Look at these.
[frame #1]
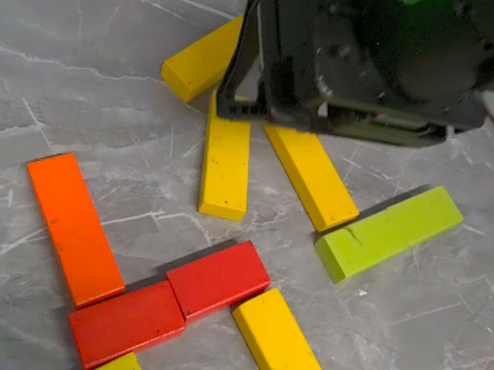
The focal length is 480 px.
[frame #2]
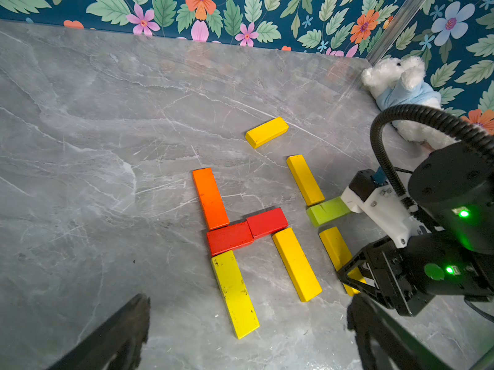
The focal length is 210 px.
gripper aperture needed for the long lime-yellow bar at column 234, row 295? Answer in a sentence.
I'd say 29 mm.
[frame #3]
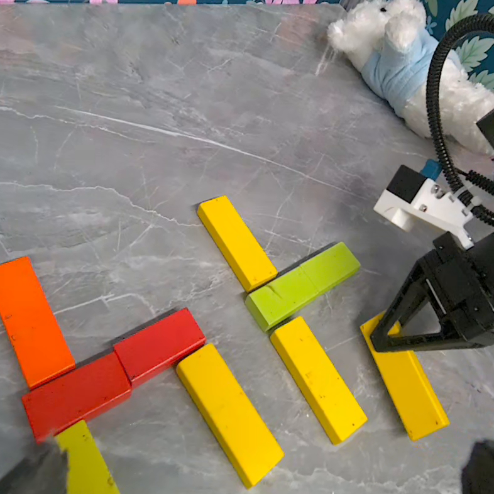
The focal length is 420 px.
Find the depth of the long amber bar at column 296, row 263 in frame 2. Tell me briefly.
Around 288 mm.
